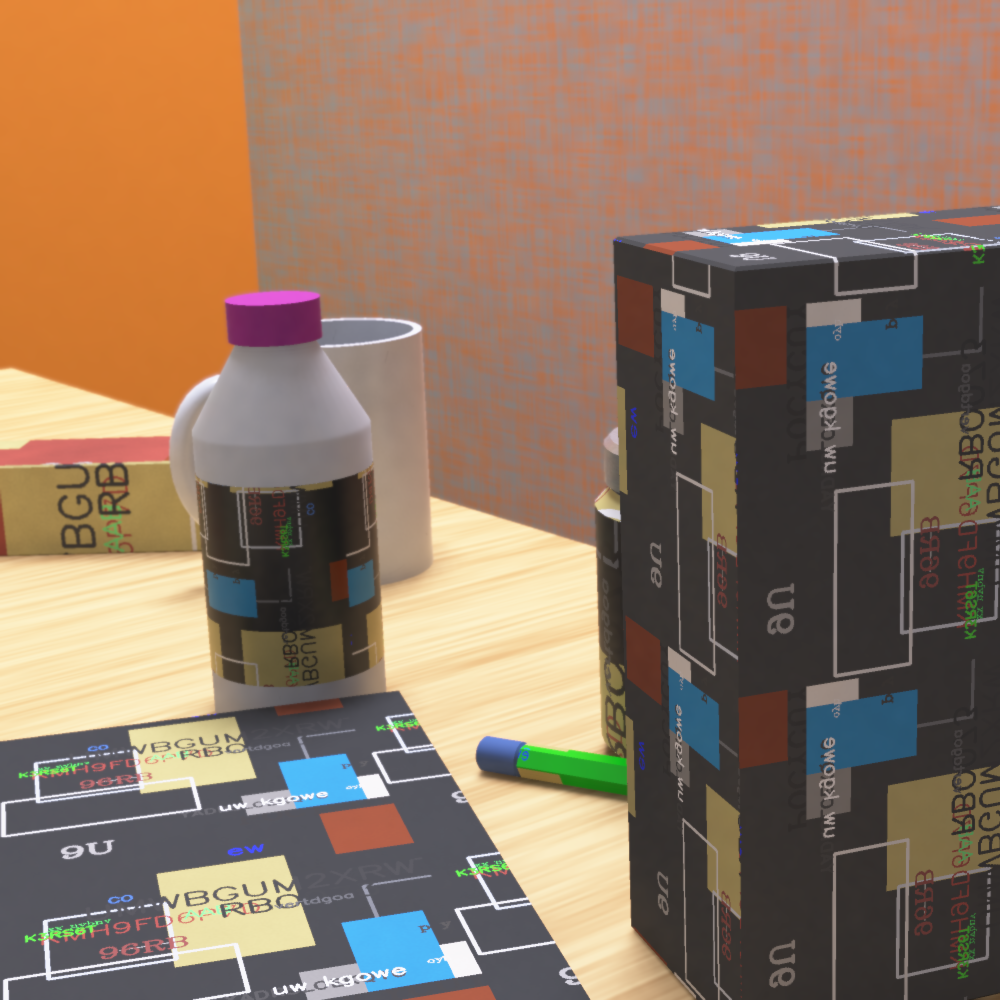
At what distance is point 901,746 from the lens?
0.404m

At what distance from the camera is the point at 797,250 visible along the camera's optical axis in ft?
1.269

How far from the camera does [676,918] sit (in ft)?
1.430

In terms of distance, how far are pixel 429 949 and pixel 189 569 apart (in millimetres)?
377

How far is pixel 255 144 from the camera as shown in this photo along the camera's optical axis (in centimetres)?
136.3

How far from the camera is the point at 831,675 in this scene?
1.293ft

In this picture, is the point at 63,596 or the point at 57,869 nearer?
the point at 57,869

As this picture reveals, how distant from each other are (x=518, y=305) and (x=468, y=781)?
61.9 centimetres

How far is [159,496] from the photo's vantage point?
81.0cm

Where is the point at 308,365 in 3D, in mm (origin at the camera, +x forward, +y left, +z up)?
(593, 60, 42)

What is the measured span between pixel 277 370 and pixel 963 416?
25.9cm

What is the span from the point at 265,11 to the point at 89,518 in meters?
0.613

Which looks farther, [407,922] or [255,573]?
[255,573]

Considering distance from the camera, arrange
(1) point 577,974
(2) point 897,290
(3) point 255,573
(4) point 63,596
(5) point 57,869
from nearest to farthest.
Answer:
(2) point 897,290, (1) point 577,974, (5) point 57,869, (3) point 255,573, (4) point 63,596

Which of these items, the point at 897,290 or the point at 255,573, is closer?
the point at 897,290

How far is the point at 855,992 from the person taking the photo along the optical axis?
0.415 m

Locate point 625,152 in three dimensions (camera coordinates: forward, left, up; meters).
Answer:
(1.041, -0.069, 0.191)

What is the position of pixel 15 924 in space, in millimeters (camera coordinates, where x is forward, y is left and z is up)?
(460, 118, -103)

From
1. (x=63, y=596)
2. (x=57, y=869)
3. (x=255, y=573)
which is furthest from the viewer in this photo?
(x=63, y=596)

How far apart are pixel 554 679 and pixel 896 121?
37.7 centimetres

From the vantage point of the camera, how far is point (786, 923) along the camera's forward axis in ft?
1.327

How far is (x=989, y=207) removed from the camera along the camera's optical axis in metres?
0.449

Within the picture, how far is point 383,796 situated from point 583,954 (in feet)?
0.304
